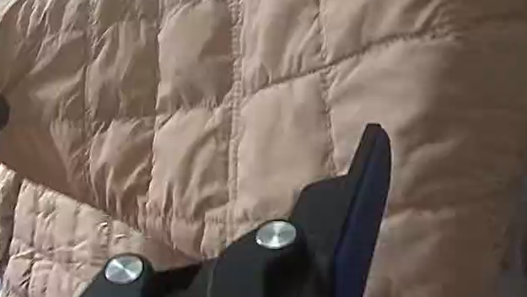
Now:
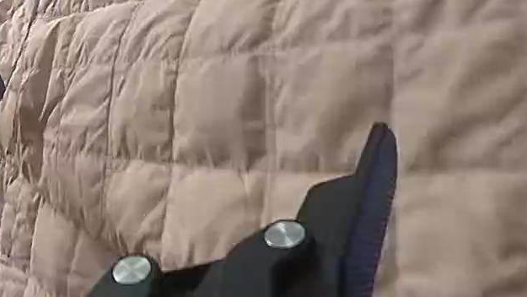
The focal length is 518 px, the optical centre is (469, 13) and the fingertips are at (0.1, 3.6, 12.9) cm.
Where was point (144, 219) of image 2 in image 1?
[131, 174]
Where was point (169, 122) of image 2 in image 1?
[152, 78]
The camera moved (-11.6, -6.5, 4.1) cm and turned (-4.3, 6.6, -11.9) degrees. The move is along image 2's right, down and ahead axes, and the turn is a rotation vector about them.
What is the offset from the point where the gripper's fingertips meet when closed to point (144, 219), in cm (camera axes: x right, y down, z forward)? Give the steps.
In image 1: (131, 174)
Lens distortion: too large to triangulate
Depth by eye ≈ 18.6 cm
Right of the camera ≈ -14.6 cm
Down from the camera ≈ 9.3 cm
From the fingertips = (right, down, depth) - fingertips = (-14.6, 9.3, 18.6) - (0.1, 3.6, 12.9) = (-14.7, 5.7, 5.7) cm
Would the fingertips close on that exact spot? no
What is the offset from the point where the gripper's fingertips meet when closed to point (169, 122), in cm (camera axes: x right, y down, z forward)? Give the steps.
In image 1: (152, 78)
Lens distortion: too large to triangulate
Depth by eye ≈ 19.9 cm
Right of the camera ≈ -13.3 cm
Down from the camera ≈ 4.8 cm
From the fingertips = (right, down, depth) - fingertips = (-13.3, 4.8, 19.9) - (0.1, 3.6, 12.9) = (-13.4, 1.2, 7.0) cm
Would the fingertips close on that exact spot? no
